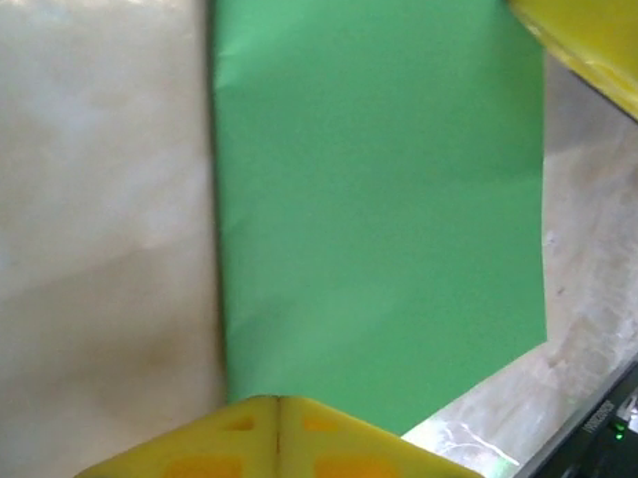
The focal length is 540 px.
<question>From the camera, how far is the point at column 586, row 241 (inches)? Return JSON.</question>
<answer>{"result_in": 9}</answer>
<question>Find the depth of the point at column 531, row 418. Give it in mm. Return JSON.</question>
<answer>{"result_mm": 267}</answer>
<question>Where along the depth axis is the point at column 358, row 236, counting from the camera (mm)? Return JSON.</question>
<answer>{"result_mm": 106}</answer>
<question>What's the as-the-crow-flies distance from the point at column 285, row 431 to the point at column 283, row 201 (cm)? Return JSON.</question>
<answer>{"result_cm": 4}</answer>
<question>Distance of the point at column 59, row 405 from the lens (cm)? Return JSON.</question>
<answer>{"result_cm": 7}</answer>
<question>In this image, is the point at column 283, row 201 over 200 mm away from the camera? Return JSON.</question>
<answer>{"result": false}</answer>
